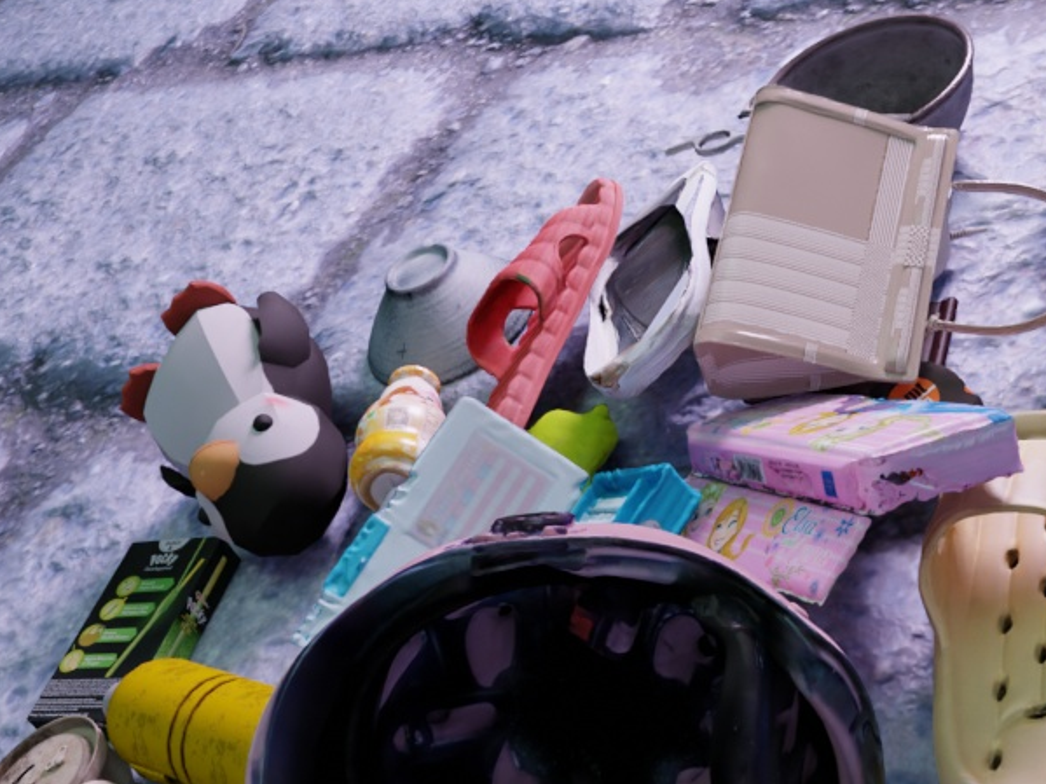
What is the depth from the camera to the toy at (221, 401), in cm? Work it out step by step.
Opposite edges: (263, 292), (261, 556)
Actual size across the line of sight ≈ 17.6 cm
Apparent size = sqrt((263 - 261)^2 + (556 - 292)^2) = 264 px
Focal length ≈ 1600 px
Depth = focal length * actual size / apparent size = 1600 * 17.6 / 264 = 106.7 cm
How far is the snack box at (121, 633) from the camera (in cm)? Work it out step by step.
Opposite edges: (214, 537), (97, 723)
Actual size across the line of sight ≈ 14.2 cm
Apparent size = sqrt((214 - 97)^2 + (723 - 537)^2) = 220 px
Depth = focal length * actual size / apparent size = 1600 * 14.2 / 220 = 103.3 cm
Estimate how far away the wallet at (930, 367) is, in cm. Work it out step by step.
Opposite edges: (821, 388), (982, 401)
Actual size across the line of sight ≈ 9.6 cm
Apparent size = sqrt((982 - 821)^2 + (401 - 388)^2) = 162 px
Depth = focal length * actual size / apparent size = 1600 * 9.6 / 162 = 94.8 cm
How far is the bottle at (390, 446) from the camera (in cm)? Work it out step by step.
Opposite edges: (433, 372), (355, 495)
Actual size across the line of sight ≈ 9.4 cm
Apparent size = sqrt((433 - 355)^2 + (495 - 372)^2) = 146 px
Depth = focal length * actual size / apparent size = 1600 * 9.4 / 146 = 103.0 cm
